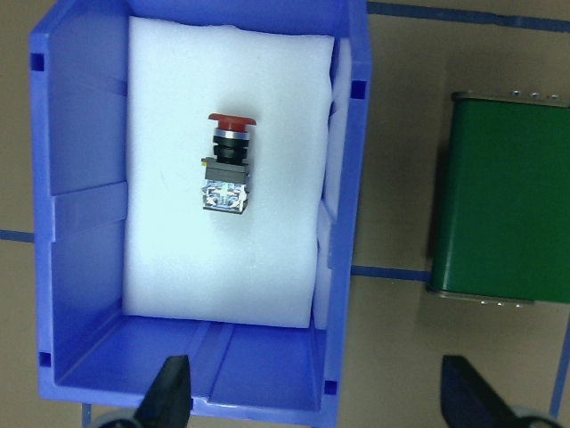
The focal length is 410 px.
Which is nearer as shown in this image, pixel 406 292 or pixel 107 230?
pixel 107 230

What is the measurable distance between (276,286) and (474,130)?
0.21m

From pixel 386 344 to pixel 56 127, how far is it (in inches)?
13.54

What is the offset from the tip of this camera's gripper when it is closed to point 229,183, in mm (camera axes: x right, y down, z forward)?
(-59, -84, 173)

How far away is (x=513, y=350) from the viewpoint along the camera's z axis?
414 mm

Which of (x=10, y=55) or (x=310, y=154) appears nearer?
(x=310, y=154)

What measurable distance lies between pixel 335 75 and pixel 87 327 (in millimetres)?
280

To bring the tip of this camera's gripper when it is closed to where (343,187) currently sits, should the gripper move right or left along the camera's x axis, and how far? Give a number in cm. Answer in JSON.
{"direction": "right", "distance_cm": 2.2}

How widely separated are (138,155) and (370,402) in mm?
333

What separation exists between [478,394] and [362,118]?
6.61 inches

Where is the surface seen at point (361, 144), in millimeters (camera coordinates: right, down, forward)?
(44, -42, 247)

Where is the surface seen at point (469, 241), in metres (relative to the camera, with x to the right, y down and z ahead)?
(0.144, 0.020, 0.327)

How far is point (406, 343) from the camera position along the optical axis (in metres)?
0.41

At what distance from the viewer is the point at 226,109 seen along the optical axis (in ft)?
1.15

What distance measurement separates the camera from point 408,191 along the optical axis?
389 millimetres

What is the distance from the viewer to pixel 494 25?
365mm

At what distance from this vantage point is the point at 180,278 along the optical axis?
375 mm

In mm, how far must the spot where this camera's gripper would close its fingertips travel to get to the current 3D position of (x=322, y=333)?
129

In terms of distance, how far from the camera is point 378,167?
15.20 inches

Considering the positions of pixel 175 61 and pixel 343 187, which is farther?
pixel 175 61

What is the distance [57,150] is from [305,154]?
0.613ft

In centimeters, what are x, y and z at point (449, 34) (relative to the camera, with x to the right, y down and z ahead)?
(14.4, -16.1, 36.7)

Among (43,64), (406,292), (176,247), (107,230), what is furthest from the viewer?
(406,292)

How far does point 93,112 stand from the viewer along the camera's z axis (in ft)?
0.99

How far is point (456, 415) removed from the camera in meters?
0.13

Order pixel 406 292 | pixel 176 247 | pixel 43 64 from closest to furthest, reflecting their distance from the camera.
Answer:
pixel 43 64 → pixel 176 247 → pixel 406 292

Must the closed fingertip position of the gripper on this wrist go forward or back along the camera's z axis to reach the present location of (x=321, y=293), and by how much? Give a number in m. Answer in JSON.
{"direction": "forward", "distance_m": 0.149}
